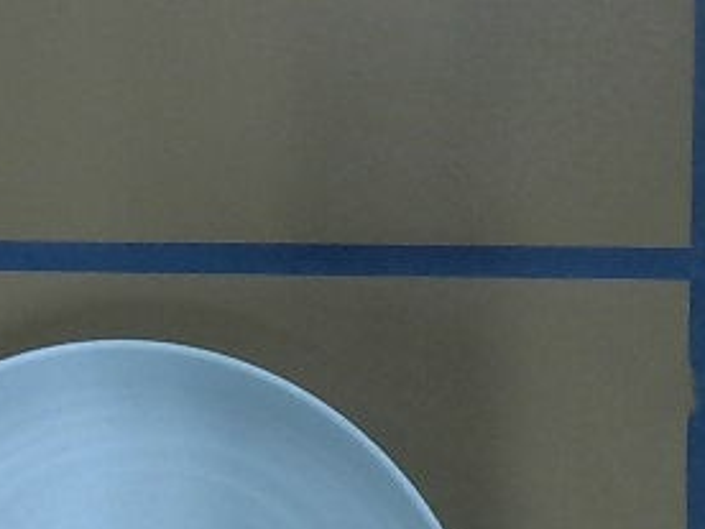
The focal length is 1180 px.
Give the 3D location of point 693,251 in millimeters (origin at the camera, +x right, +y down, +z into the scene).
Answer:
(105, -4, 361)

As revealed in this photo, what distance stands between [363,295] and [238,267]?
4.2 centimetres

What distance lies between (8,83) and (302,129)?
3.99 inches

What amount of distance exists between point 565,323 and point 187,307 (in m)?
0.122

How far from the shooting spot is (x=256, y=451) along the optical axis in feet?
1.210

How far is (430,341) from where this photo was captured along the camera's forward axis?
372 mm

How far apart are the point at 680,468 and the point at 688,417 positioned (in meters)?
0.016

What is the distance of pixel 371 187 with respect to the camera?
0.380 m

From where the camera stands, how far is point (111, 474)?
379 mm

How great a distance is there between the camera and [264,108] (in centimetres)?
38.8

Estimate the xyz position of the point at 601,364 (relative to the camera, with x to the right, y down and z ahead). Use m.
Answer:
(0.077, 0.031, 0.362)

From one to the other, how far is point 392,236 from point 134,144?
91mm

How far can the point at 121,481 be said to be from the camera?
379 mm

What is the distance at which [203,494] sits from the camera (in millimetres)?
375

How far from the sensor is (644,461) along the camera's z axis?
0.357m

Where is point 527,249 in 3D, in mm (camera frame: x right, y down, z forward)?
(55, -5, 370)

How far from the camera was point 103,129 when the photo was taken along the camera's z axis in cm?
39.7

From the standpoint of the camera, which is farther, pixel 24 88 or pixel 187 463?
pixel 24 88

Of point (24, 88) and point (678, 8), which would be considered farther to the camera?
point (24, 88)

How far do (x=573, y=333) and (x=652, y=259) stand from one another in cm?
3.4

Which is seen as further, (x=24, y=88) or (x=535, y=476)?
(x=24, y=88)
